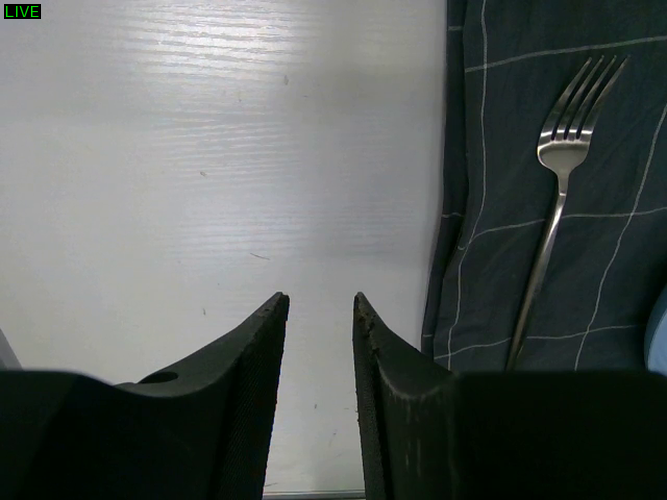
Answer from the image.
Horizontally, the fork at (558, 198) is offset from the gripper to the right.
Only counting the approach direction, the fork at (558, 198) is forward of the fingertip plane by 8 cm.
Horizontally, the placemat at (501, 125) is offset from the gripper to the right.
